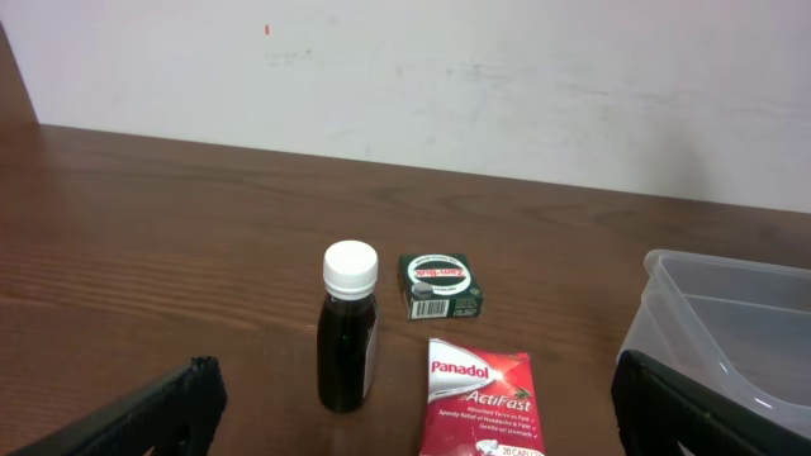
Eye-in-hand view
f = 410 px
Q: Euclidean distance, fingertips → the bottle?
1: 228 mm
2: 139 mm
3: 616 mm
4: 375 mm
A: 2
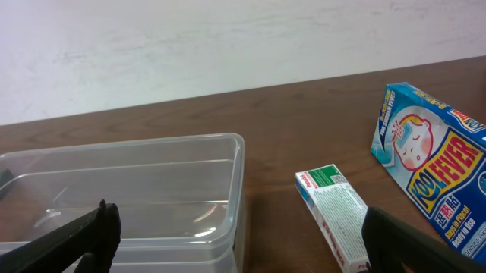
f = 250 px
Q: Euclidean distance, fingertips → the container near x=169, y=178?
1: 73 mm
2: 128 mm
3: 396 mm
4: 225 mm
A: 4
